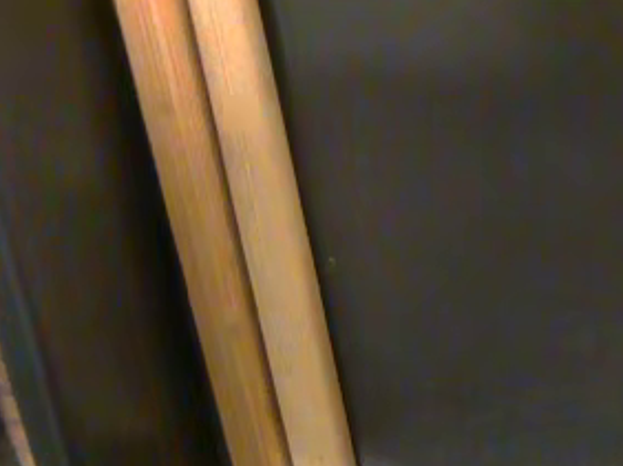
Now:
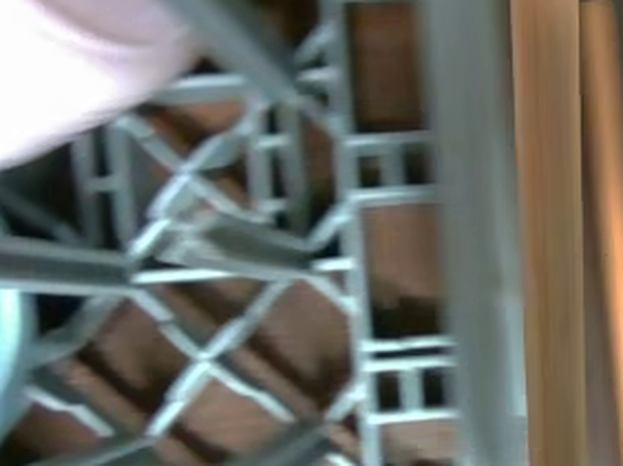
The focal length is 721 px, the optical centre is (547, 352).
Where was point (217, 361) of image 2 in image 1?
out of view
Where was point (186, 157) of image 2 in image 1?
out of view
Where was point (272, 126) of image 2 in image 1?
out of view
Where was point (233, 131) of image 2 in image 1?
out of view
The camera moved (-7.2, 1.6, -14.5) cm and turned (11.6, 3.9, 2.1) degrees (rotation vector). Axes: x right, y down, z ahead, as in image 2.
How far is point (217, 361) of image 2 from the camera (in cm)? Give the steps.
In image 1: out of view, so can't triangulate
Depth: about 20.6 cm
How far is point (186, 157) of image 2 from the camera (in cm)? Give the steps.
In image 1: out of view, so can't triangulate
Depth: about 20.6 cm
